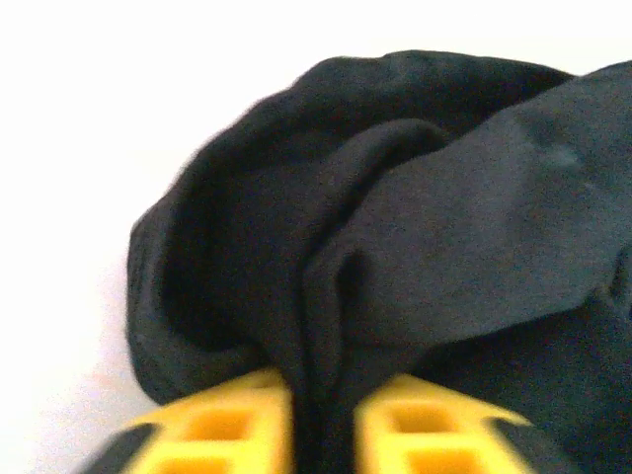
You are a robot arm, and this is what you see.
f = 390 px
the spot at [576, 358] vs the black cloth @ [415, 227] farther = The spot at [576, 358].
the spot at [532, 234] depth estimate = 7.9 centimeters.
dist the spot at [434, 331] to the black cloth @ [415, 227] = 2.0 centimeters.
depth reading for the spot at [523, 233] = 7.8 centimeters.
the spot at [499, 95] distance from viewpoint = 12.3 centimeters.
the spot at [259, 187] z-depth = 8.5 centimeters.
